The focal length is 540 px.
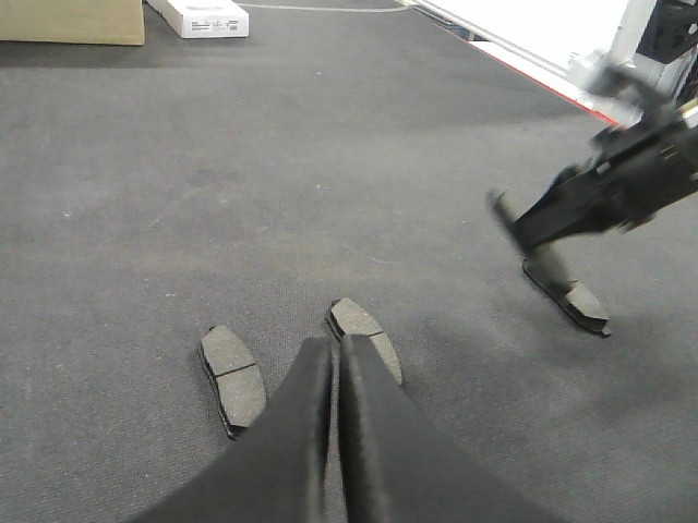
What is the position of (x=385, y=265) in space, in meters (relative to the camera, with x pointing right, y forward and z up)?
(0.051, 0.550, -0.028)

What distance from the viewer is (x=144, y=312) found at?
0.455m

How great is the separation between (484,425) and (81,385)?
0.975ft

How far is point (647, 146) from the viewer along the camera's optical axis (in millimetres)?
369

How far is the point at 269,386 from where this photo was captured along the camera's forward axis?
1.343ft

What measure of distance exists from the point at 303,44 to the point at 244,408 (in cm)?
92.6

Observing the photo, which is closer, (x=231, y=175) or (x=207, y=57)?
(x=231, y=175)

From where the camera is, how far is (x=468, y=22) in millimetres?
1360

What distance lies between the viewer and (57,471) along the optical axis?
0.337m

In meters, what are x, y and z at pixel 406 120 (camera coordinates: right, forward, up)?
(0.113, 0.870, 0.190)

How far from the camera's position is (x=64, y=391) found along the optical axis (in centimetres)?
38.3

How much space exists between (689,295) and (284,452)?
0.631 metres

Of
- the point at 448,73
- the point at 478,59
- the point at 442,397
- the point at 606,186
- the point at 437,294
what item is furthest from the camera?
the point at 478,59

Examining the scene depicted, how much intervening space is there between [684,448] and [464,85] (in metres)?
0.782

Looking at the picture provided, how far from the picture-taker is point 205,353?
41.1 centimetres

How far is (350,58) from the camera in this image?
43.41 inches

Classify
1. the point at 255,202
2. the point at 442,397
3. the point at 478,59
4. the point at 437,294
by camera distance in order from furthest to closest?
the point at 478,59, the point at 255,202, the point at 437,294, the point at 442,397

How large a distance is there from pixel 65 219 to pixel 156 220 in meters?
0.086

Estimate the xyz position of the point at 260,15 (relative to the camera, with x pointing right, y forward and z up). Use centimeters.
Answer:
(-17.7, 126.6, 52.0)

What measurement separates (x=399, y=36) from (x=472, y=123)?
1.609 feet

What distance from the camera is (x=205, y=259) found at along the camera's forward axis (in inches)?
20.45

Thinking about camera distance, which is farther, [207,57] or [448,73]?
[448,73]

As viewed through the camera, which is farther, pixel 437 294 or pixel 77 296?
pixel 437 294
